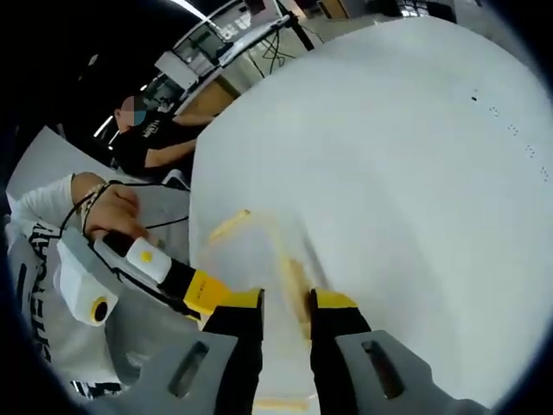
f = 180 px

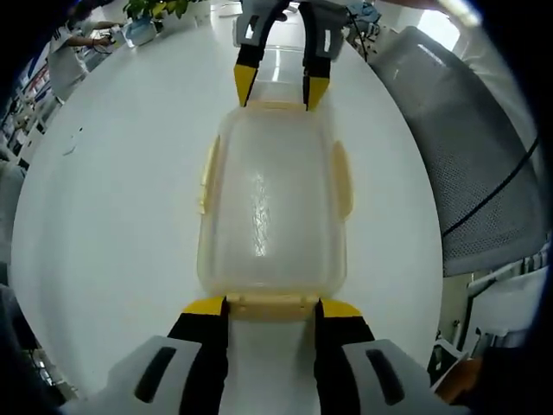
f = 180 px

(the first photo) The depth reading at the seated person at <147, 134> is 756 mm.
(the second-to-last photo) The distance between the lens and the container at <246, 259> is 247 mm.
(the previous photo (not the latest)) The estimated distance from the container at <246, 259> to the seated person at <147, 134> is 1011 mm.
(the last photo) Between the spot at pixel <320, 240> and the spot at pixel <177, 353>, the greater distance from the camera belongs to the spot at pixel <320, 240>.
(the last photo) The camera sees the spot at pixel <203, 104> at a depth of 183 mm.
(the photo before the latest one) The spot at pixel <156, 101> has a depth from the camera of 2052 mm.
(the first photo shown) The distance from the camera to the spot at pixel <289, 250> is 217 mm.
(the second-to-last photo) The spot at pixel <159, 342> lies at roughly 206 mm from the camera.
